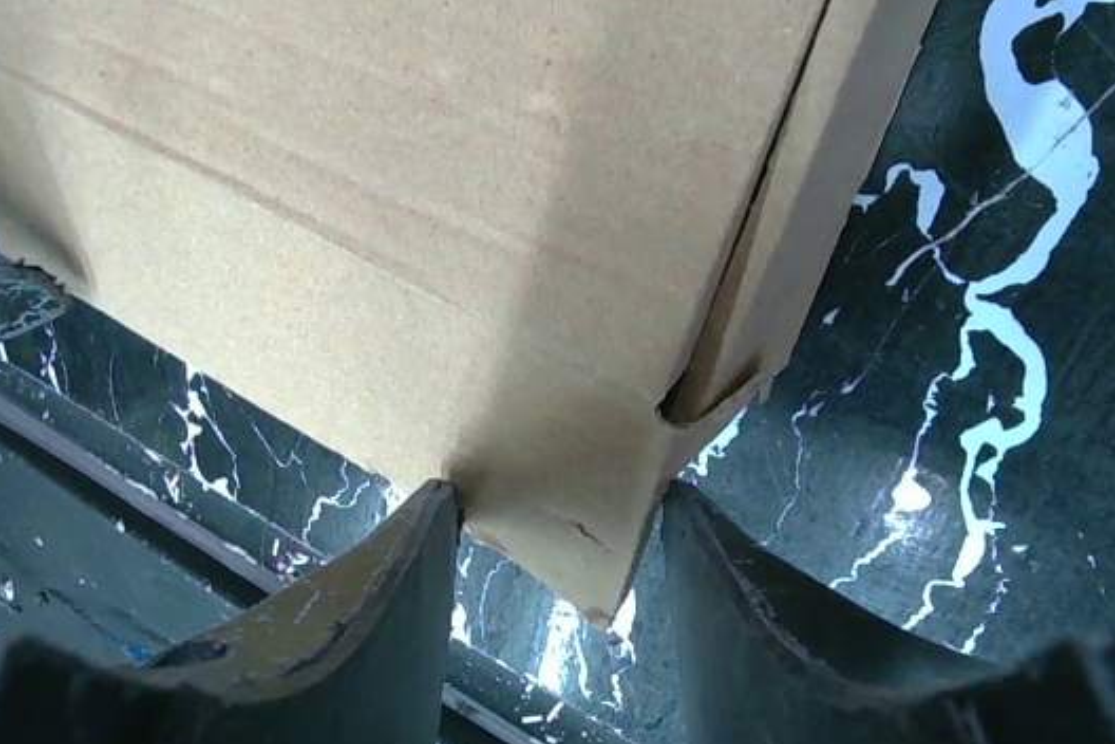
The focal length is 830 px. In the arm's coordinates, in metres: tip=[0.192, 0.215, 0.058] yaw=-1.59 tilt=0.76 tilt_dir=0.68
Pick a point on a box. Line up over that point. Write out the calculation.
Box: at (471, 170)
Spot straight below the gripper: (562, 503)
Offset right in the image ≈ -0.004 m
Offset up in the image ≈ 0.059 m
Image right, in the arm's axes = (cos(yaw), sin(yaw)) = (cos(-1.59), sin(-1.59)) = (-0.019, -1.000)
Image up, in the arm's axes = (-sin(yaw), cos(yaw)) = (1.000, -0.019)
Move = offset right · image right + offset up · image up = -0.004 · (-0.019, -1.000) + 0.059 · (1.000, -0.019) = (0.059, 0.003) m
New position = tip + move = (0.192, 0.215) + (0.059, 0.003) = (0.251, 0.218) m
Distance to move = √(0.059² + 0.003²) = 0.059 m
Lined up before the move (within 0.02 m)? 0.059 ≥ 0.02, so no
